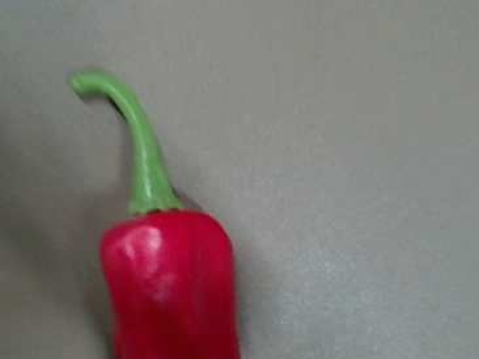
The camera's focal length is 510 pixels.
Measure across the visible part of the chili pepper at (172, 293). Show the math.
True span ≈ 3.8 cm
Edges: (112, 300), (233, 287)
Span in the image = sqrt((233 - 112)^2 + (300 - 287)^2) = 122 px
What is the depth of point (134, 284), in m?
0.144
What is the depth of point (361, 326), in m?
0.189
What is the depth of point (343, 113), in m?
0.173
